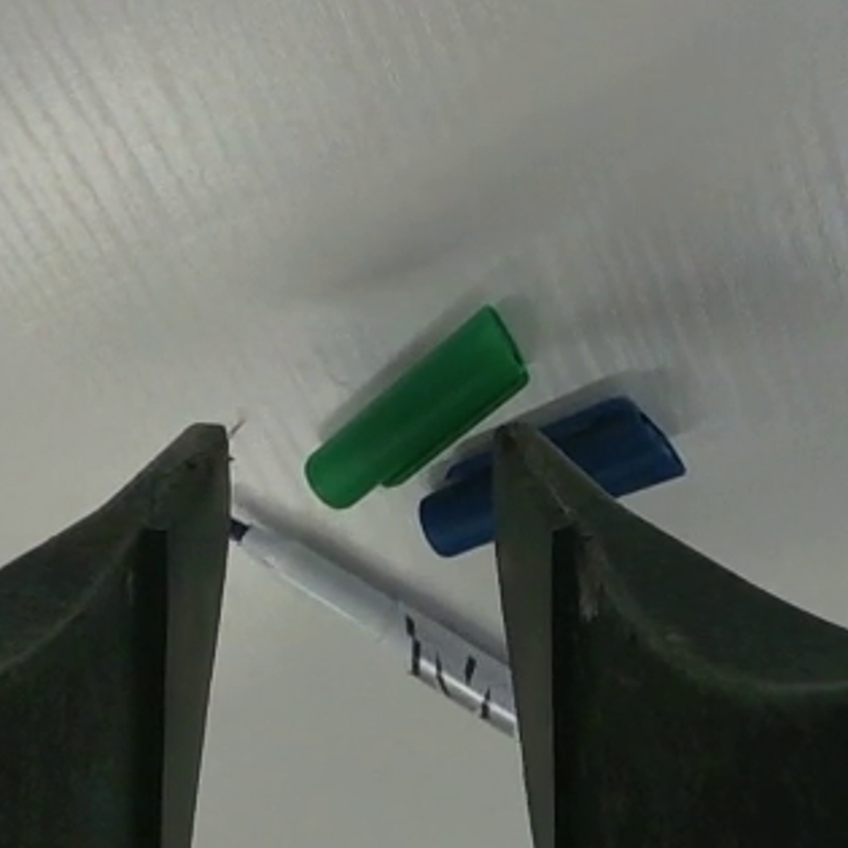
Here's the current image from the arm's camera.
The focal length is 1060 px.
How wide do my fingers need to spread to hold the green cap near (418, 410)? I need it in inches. 0.5 in
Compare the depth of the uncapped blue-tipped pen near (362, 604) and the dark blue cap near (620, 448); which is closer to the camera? the dark blue cap
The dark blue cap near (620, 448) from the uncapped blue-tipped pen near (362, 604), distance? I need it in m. 0.057 m
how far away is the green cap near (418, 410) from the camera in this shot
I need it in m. 0.164 m
